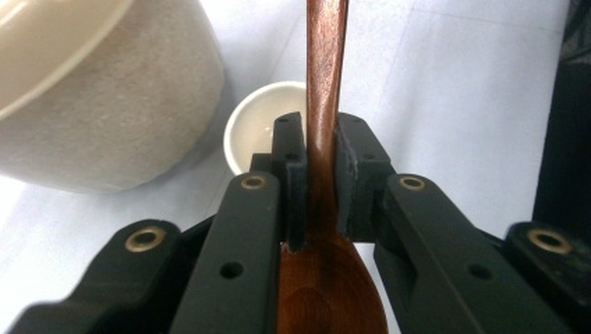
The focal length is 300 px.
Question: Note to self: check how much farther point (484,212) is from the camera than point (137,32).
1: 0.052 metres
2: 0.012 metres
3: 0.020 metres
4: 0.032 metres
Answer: 1

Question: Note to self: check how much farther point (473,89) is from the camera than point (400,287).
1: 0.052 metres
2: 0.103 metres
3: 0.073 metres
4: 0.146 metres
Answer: 4

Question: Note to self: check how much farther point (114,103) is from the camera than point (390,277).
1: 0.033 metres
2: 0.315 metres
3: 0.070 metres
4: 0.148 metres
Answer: 3

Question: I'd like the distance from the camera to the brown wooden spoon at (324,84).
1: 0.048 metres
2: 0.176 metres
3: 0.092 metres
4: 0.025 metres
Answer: 3

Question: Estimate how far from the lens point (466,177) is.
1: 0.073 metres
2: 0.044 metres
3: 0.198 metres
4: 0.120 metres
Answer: 3

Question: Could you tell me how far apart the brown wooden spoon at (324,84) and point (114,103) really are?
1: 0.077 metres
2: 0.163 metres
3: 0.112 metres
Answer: 3

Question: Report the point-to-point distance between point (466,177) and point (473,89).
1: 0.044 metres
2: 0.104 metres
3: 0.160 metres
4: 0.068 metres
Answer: 4

